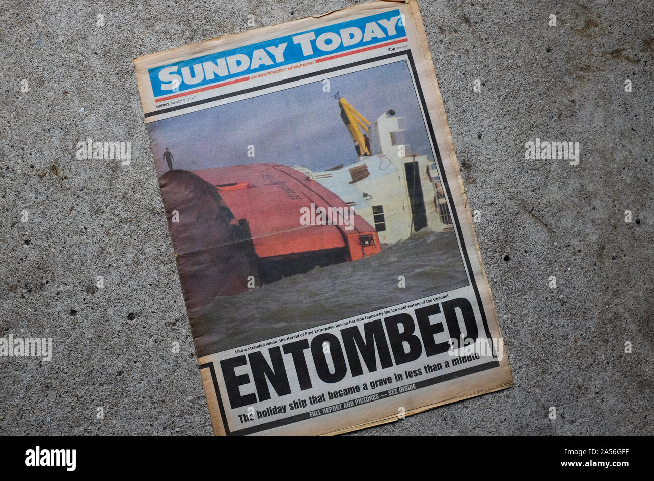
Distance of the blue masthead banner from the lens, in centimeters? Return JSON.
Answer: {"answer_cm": 46.1}
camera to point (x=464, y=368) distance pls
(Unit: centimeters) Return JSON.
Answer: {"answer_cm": 45.7}
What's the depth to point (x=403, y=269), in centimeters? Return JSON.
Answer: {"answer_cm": 45.9}
